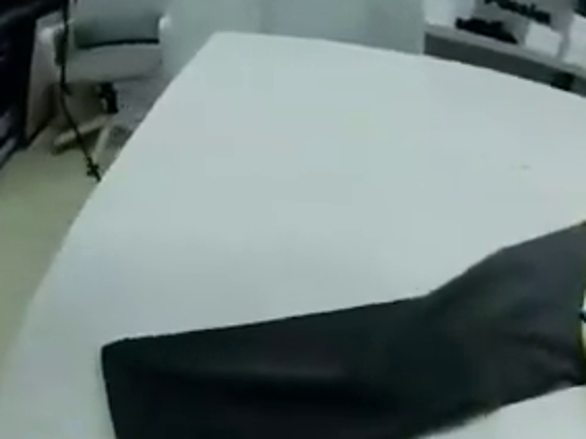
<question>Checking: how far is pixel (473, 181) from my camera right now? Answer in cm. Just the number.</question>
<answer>45.6</answer>
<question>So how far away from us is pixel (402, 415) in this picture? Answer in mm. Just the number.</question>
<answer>216</answer>
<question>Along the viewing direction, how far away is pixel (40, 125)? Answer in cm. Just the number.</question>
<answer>206.7</answer>
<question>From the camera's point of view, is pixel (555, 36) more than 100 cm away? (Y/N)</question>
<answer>Y</answer>
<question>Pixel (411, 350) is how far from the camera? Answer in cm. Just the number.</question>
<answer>25.4</answer>
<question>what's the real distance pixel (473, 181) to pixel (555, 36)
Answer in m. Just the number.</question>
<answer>2.251</answer>
